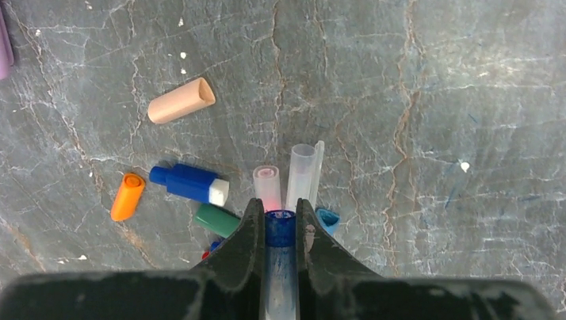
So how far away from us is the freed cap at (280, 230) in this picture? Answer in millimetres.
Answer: 114 mm.
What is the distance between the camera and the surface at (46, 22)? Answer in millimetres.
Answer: 156 mm.
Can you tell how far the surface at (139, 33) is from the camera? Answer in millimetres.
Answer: 149 mm.
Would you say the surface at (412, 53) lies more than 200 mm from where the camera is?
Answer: No.
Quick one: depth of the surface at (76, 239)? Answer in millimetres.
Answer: 240 mm.
